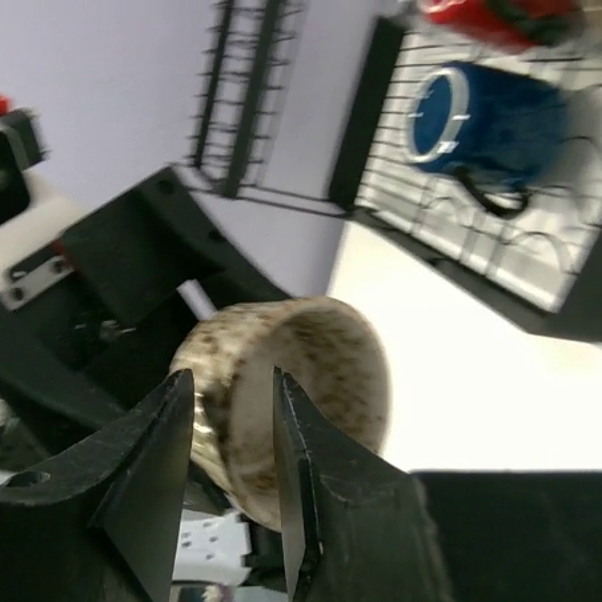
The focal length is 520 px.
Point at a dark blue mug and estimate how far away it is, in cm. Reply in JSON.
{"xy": [486, 127], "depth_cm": 36.8}
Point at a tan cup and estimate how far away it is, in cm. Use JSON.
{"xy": [317, 338], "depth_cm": 18.3}
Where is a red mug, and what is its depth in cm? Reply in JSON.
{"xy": [510, 25], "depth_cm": 37.7}
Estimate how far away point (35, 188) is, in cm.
22.8
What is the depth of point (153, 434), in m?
0.096
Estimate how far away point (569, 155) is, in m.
0.387
